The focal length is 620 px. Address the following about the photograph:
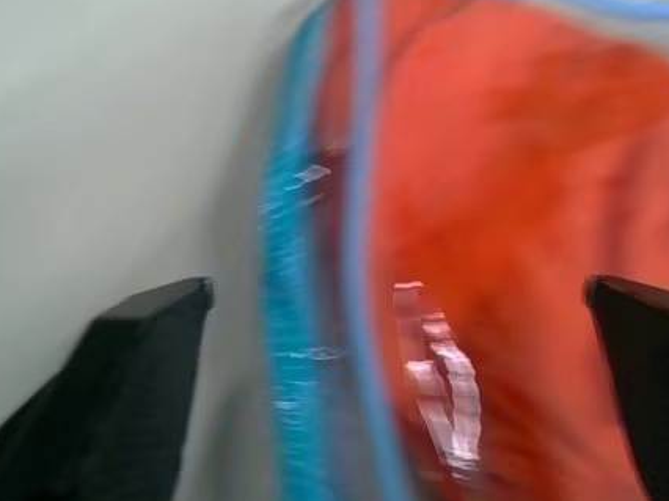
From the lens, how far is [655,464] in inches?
3.09

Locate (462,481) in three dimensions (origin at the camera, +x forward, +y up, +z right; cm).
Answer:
(10.6, -4.0, 2.2)

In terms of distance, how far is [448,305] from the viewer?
11.8 centimetres

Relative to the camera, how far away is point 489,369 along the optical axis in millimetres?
114

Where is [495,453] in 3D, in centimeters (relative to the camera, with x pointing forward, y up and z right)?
(10.8, -3.6, 2.8)

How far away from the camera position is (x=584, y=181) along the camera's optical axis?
147 mm

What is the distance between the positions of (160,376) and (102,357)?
0.42 inches

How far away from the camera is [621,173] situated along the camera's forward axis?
15.3cm

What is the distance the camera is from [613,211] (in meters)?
0.146

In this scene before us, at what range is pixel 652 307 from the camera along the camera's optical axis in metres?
0.081

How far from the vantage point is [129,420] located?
0.222 ft

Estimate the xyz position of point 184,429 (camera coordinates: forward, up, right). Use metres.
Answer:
(0.090, -0.026, -0.021)

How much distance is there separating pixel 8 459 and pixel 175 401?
26 millimetres

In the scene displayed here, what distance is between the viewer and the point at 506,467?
0.352ft
